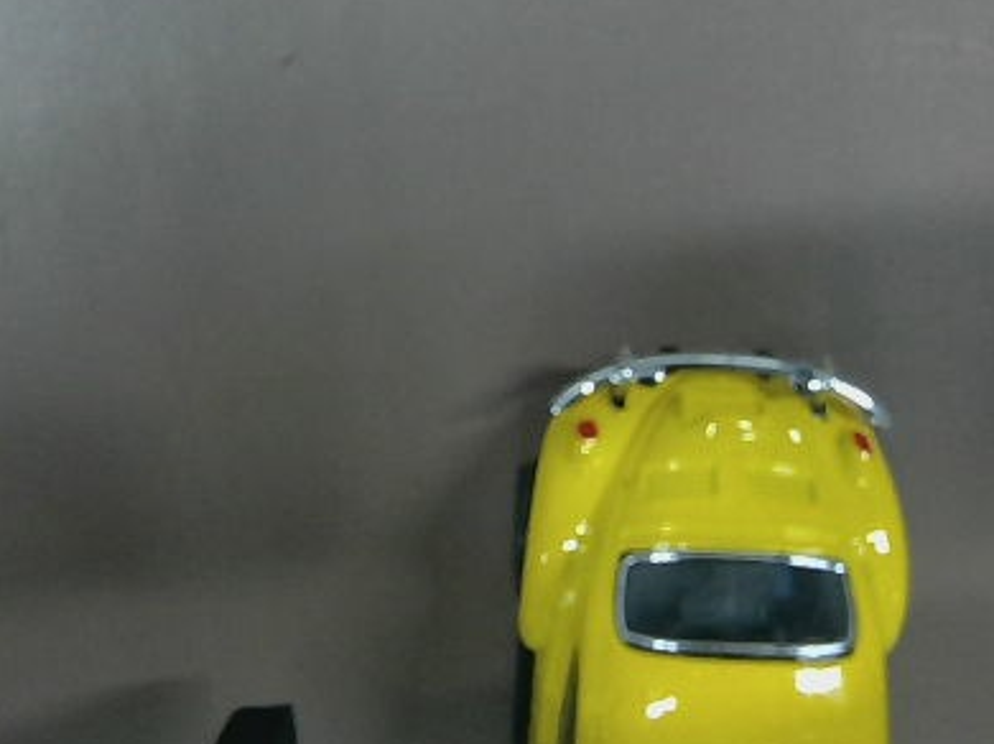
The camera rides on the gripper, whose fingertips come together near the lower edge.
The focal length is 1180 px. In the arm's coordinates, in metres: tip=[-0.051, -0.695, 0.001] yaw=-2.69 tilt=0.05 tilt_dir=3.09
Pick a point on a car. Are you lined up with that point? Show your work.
Car: at (714, 564)
Where the gripper would land: (646, 739)
Gap right in the image ≈ 0.005 m
Gap up in the image ≈ 0.033 m
Image right, in the arm's axes = (cos(yaw), sin(yaw)) = (cos(-2.69), sin(-2.69)) = (-0.900, -0.436)
Image up, in the arm's axes = (-sin(yaw), cos(yaw)) = (0.436, -0.900)
Move = gap right * image right + gap up * image up = 0.005 * (-0.900, -0.436) + 0.033 * (0.436, -0.900) = (0.010, -0.032) m
Target = tip + move = (-0.051, -0.695) + (0.010, -0.032) = (-0.041, -0.727) m
Length of the move = sqrt(0.010^2 + (-0.032)^2) = 0.034 m
Lined up (within 0.02 m)? 0.034 >= 0.02, so no
